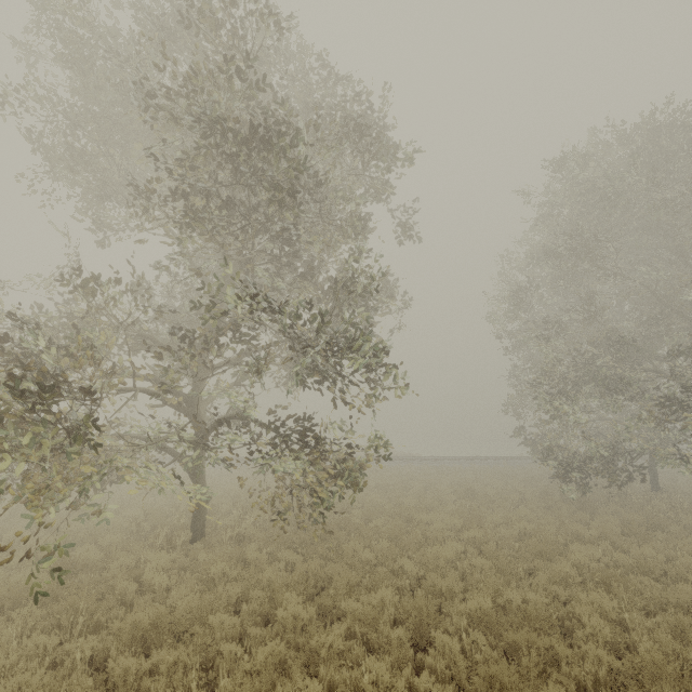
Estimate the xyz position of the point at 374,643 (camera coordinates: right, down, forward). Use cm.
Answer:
(47, 493, 573)

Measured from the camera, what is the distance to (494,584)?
24.0 ft

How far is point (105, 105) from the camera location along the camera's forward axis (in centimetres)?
1028

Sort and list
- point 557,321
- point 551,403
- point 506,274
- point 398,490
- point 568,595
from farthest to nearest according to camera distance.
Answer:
1. point 506,274
2. point 398,490
3. point 557,321
4. point 551,403
5. point 568,595

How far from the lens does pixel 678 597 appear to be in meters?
6.89

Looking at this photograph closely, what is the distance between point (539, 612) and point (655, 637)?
5.59ft

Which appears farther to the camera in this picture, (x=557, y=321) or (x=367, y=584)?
(x=557, y=321)

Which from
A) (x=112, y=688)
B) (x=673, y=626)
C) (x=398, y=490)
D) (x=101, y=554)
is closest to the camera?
(x=112, y=688)

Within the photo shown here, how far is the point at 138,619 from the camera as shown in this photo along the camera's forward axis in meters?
5.60

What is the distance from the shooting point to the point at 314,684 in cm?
456

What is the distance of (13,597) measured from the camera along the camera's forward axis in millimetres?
6574

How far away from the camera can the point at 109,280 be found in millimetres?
7676

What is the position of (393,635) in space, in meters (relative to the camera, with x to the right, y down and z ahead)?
(0.77, 4.75, 5.68)

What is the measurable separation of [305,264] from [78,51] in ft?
25.4

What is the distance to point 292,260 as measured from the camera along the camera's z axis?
10.9 metres

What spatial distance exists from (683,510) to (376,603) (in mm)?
14206

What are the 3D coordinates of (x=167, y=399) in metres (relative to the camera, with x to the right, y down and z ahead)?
(-4.01, 1.20, 7.75)

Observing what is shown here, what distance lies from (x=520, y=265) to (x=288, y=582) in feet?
68.2

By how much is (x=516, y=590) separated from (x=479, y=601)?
1.54 m

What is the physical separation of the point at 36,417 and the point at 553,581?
10879 mm

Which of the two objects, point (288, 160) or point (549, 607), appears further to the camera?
point (549, 607)

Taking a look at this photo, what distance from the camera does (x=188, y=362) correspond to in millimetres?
7816

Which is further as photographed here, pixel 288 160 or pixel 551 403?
pixel 551 403
